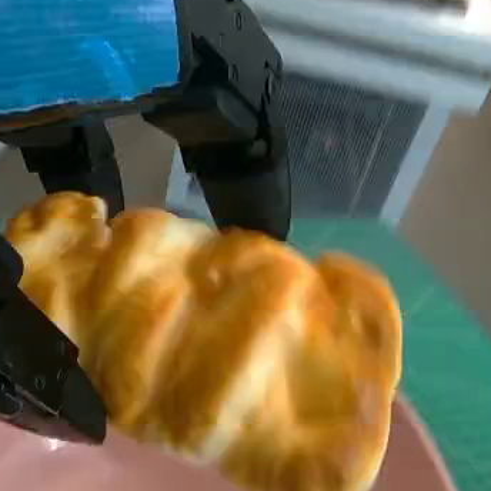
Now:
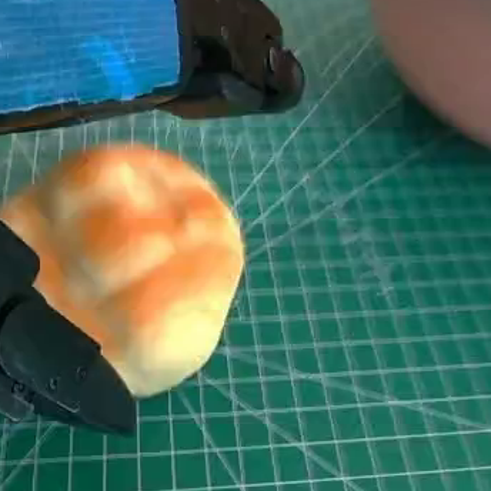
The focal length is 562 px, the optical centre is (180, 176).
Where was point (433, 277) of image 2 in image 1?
out of view
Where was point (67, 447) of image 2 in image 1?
out of view
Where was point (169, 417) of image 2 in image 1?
out of view
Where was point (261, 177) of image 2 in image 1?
out of view
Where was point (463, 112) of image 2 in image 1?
out of view
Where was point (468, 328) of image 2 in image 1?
out of view
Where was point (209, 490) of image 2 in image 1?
out of view
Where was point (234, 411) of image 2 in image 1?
out of view
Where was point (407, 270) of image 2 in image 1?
out of view
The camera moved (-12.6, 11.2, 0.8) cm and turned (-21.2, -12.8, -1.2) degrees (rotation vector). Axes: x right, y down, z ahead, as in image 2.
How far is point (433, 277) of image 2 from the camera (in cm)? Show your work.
Same point in image 1: out of view, so can't triangulate
Depth ~ 19.5 cm
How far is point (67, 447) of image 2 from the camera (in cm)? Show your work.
Same point in image 1: out of view, so can't triangulate
Depth ~ 15.7 cm
